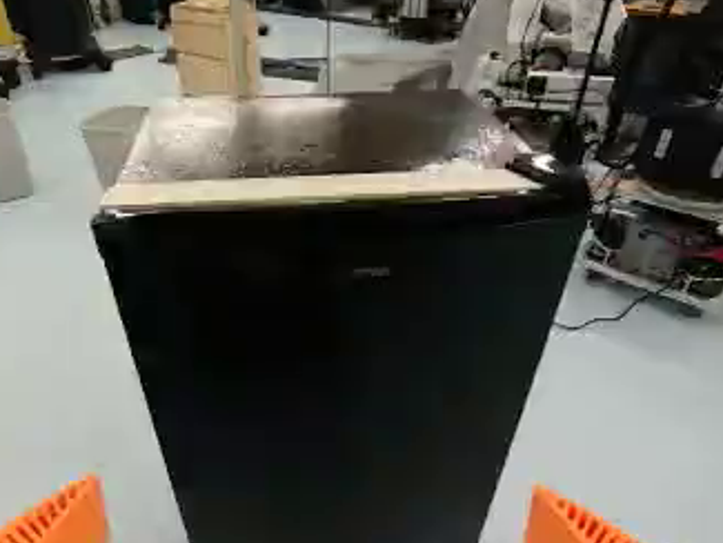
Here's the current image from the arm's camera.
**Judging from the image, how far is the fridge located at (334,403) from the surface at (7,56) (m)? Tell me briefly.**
approx 5.63 meters

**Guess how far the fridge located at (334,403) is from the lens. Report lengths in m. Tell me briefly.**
The depth is 0.62 meters.

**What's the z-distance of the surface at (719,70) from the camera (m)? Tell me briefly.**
It's about 2.50 meters away.

